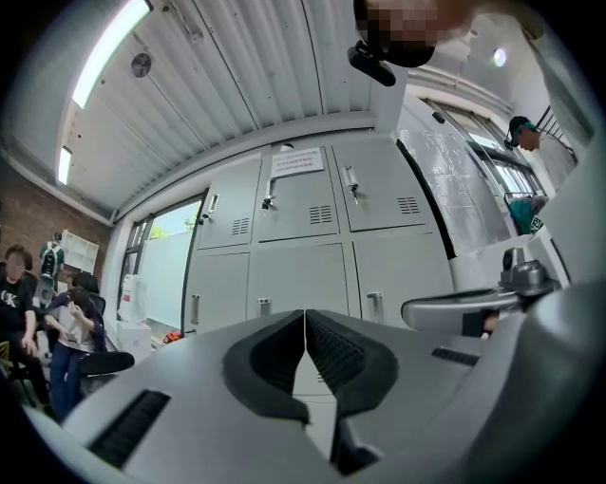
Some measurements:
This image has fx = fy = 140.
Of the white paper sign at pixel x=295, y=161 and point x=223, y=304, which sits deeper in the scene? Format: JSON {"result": "white paper sign at pixel x=295, y=161"}
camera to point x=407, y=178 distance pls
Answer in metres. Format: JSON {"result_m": 0.420}
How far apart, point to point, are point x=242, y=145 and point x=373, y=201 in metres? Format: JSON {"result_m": 1.535}
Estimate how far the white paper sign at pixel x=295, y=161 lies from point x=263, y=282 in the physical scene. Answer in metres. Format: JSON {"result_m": 0.476}
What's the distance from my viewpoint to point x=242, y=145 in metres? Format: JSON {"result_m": 1.298}
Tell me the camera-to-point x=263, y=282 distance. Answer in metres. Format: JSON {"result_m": 0.398}
